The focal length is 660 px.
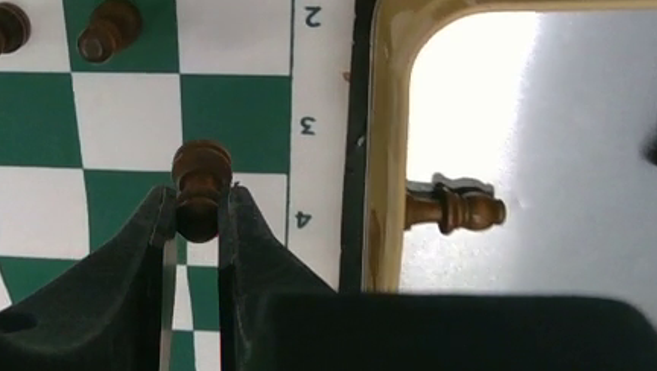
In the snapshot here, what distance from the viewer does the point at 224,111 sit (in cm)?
21.8

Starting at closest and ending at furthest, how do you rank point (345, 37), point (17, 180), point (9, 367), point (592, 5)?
point (9, 367)
point (592, 5)
point (345, 37)
point (17, 180)

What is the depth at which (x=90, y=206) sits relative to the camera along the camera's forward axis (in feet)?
0.770

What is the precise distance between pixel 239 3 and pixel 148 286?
0.425 ft

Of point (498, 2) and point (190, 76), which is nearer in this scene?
point (498, 2)

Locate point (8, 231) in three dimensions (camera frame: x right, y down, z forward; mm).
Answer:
(-122, 18, 240)

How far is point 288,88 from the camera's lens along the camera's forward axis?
214 millimetres

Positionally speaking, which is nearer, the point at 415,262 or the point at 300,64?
the point at 300,64

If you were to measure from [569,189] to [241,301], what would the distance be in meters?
0.177

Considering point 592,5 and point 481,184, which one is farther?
point 481,184

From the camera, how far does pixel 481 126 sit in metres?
0.221

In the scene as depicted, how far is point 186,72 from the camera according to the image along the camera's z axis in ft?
0.689

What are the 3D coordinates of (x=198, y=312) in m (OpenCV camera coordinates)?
(-0.052, 0.050, 0.260)

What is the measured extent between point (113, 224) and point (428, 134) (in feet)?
0.386

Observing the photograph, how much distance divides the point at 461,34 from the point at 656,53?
0.193 ft

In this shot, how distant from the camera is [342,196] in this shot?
235 millimetres

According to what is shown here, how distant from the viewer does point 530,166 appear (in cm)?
22.9

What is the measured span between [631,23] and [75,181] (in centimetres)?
18.9

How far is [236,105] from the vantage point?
217 millimetres

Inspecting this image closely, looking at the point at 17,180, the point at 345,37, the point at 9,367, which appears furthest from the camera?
the point at 17,180

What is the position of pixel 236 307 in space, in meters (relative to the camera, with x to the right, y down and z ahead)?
(-0.012, 0.015, 0.082)

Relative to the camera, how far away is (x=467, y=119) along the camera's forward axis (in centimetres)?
21.9

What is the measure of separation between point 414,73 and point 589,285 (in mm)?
106
